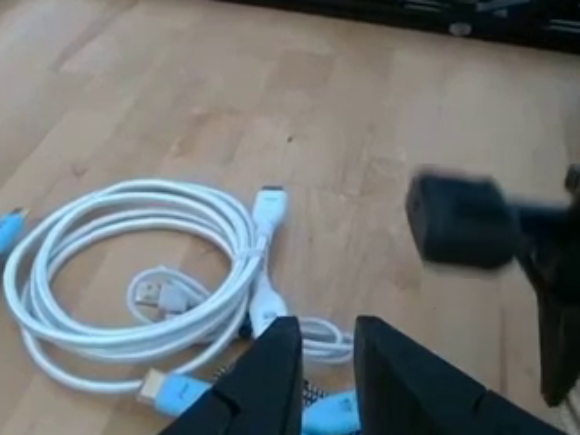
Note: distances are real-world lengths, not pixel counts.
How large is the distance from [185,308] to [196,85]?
232mm

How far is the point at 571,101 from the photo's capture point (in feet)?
1.60

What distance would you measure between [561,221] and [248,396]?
19.0 cm

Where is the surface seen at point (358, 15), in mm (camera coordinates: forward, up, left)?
(562, 192, -64)

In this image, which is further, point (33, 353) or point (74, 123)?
point (74, 123)

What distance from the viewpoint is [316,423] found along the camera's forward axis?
0.26 m

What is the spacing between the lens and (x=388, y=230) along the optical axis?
1.234 ft

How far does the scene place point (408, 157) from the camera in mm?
428

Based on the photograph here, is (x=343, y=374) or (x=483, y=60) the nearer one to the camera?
(x=343, y=374)

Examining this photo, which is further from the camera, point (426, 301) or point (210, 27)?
point (210, 27)

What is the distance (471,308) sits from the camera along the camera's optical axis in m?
0.34

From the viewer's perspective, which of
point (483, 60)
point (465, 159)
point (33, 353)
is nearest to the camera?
point (33, 353)

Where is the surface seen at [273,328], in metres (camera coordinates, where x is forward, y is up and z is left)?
(0.099, -0.019, 0.003)

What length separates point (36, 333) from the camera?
0.29 metres

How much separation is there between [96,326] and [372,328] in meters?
0.25

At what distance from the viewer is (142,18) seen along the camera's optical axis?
55.4 centimetres

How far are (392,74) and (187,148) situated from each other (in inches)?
7.67

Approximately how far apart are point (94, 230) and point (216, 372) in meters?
0.13

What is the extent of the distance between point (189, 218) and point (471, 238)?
0.20m

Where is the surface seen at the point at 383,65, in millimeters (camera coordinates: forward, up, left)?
(513, 132, -81)

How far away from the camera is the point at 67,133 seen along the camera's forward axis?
429 mm

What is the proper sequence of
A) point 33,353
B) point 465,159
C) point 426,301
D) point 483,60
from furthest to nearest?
point 483,60 → point 465,159 → point 426,301 → point 33,353

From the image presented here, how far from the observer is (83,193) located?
0.39 m
